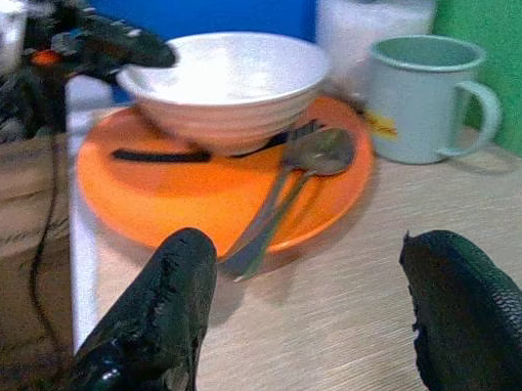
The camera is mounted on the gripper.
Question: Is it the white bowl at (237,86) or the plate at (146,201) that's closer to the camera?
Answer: The plate is nearer.

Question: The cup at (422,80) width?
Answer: Just about 9.3cm.

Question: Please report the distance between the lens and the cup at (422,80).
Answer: It's roughly 28.6cm from the lens.

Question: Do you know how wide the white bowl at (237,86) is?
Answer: 12.8cm

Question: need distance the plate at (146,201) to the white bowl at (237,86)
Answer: Estimated: 15.6cm.

